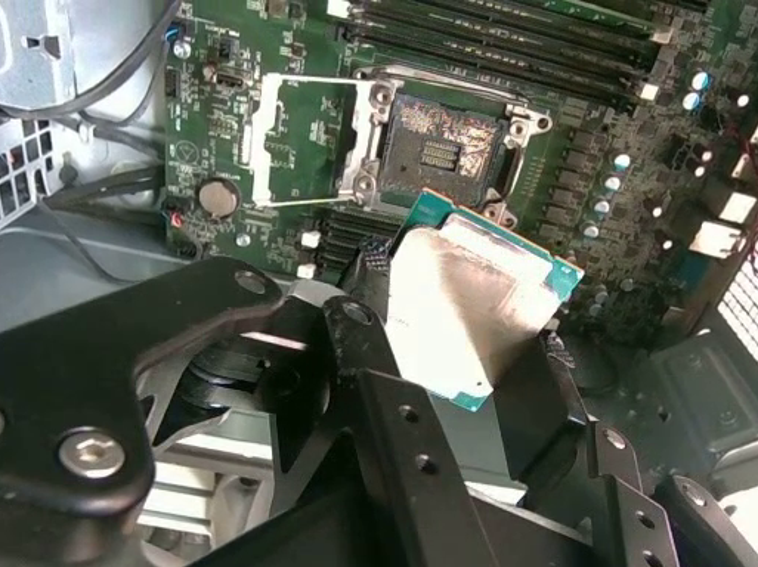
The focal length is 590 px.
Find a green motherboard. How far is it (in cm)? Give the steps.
Position in the image: (613, 89)
Edge pixels: (167, 172), (708, 172)
Apparent span = 708 - 167 = 541 px
Physical span ~ 28.6 cm
Depth = focal length * physical span / apparent span = 590 * 28.6 / 541 = 31.2 cm
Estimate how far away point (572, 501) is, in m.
0.10
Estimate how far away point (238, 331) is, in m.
0.10
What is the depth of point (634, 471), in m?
0.11
